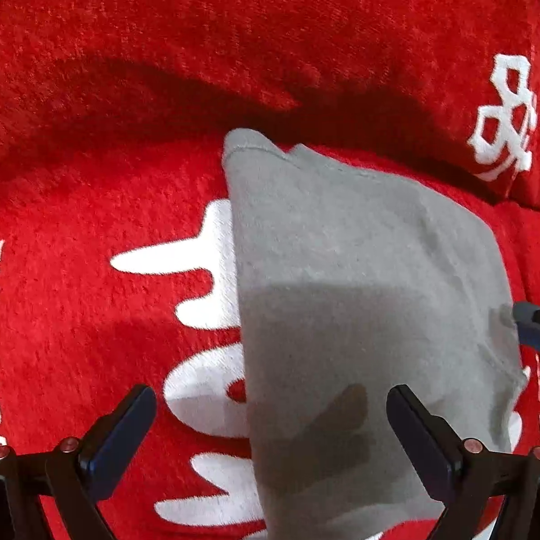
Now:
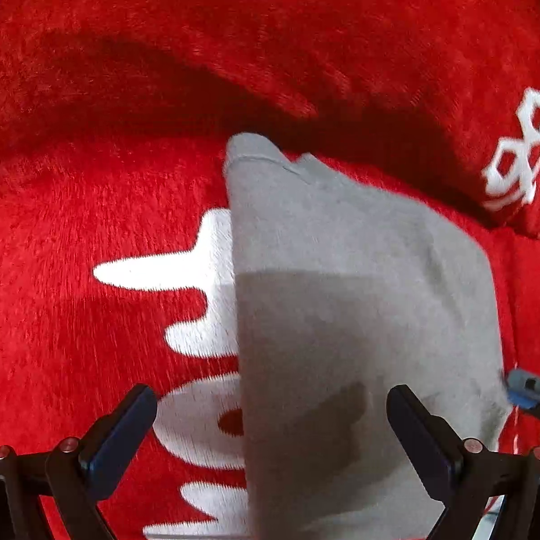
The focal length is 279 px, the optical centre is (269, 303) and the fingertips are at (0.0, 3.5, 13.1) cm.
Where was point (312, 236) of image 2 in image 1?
[307, 218]
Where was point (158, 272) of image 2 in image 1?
[169, 257]
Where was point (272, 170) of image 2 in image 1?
[266, 160]
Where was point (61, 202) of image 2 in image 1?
[79, 207]
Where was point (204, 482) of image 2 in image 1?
[214, 453]
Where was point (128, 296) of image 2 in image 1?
[142, 280]
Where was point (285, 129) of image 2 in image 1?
[273, 122]
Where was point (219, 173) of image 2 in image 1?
[219, 167]
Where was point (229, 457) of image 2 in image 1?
[238, 426]
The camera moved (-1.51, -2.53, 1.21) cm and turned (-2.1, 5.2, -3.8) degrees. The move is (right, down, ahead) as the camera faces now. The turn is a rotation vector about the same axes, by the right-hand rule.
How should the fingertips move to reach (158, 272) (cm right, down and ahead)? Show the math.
Same point in image 1: (169, 257)
Lens distortion: small
Without the rotation = (169, 257) rotated by (2.1, -5.2, 3.8) degrees = (142, 237)
Disparity in y = 237 - 272 = -35 px
Pixels from centre = 237 - 303 = -66 px
Depth = (focal length · move down - pixels from centre · move ahead) / disparity = (279 · (-2.53) - (-66) · 1.21) / (-35) = (-705.87 - (-79.86)) / (-35) = -626.01 / (-35) = 17.9 cm
Right of the camera ≈ -7.6 cm
Down from the camera ≈ -2.2 cm
Offset = (right, down, depth) - fingertips = (-7.6, -2.2, 17.9) - (0.0, 3.5, 13.1) = (-7.6, -5.7, 4.8) cm
Between the fingers? no
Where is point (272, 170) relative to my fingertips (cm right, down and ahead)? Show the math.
Same point in image 1: (266, 160)
Lens distortion: too large to triangulate
Estimated depth ≈ 15.8 cm
Right of the camera ≈ 0.2 cm
Down from the camera ≈ -8.2 cm
Offset = (right, down, depth) - fingertips = (0.2, -8.2, 15.8) - (0.0, 3.5, 13.1) = (0.2, -11.7, 2.7) cm
Between the fingers? no
